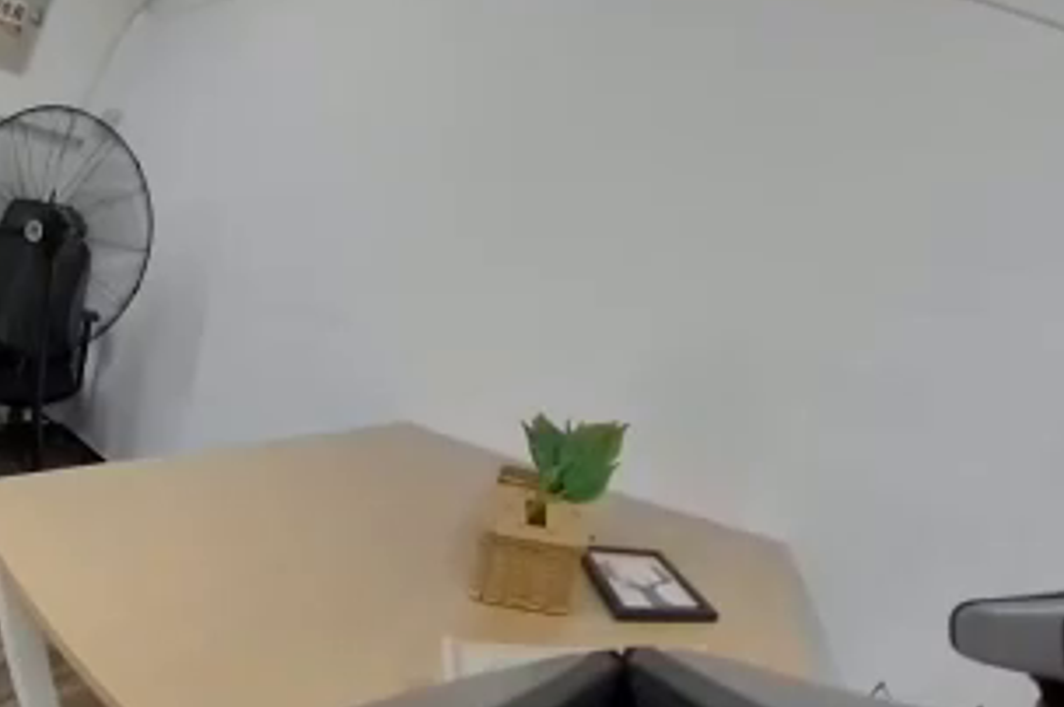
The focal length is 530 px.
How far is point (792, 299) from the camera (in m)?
1.077
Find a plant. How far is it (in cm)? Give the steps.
Pixel: (568, 453)
Edge pixels: (530, 456), (618, 464)
Size in pixels = √((618 − 530)² + (464 − 456)²) = 88 px
True size ≈ 13.0 cm
Depth = focal length × true size ÷ size in pixels = 530 × 13.0 ÷ 88 = 78.3 cm
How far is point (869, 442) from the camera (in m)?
1.048
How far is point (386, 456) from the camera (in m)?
1.026
